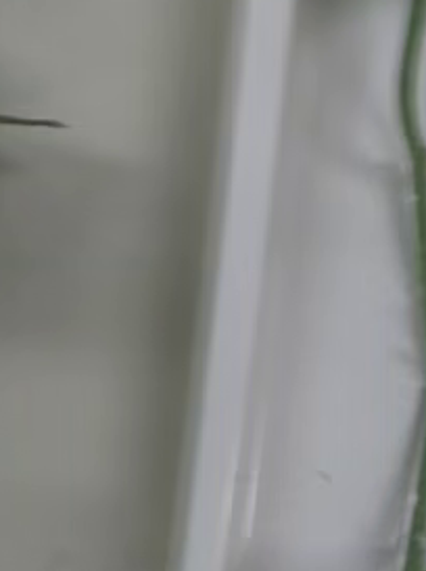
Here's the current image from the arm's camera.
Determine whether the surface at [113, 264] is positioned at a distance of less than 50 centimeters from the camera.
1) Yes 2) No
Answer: 1
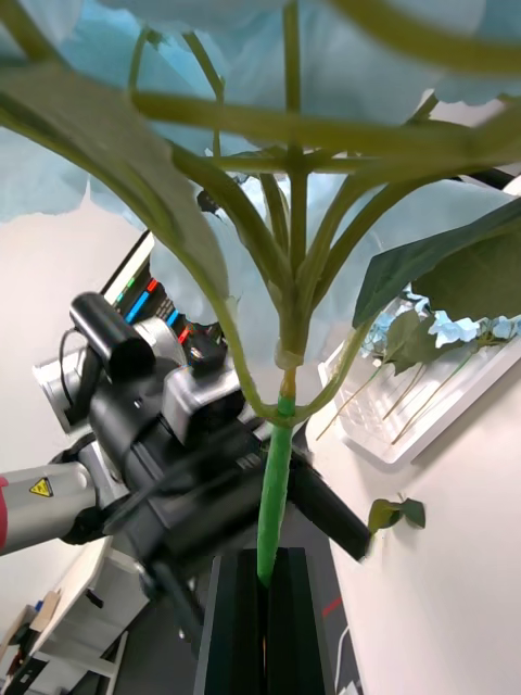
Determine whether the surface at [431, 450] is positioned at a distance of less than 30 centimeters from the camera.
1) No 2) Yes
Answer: 1
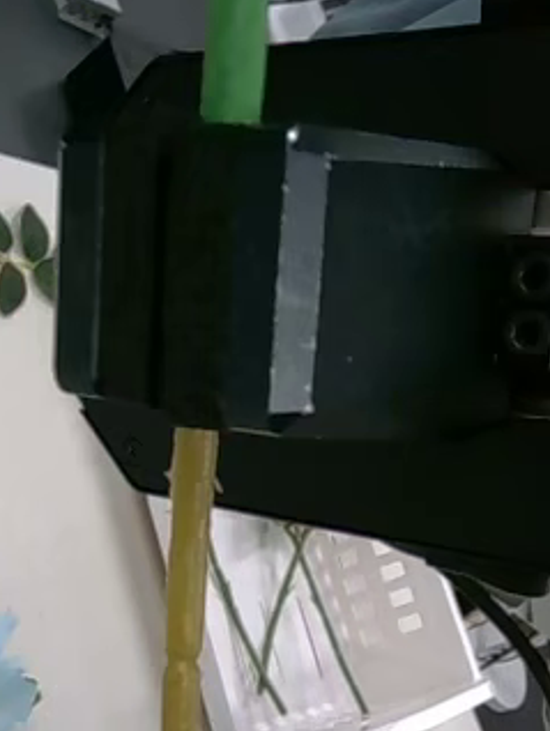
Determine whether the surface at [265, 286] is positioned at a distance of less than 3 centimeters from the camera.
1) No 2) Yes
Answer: 1
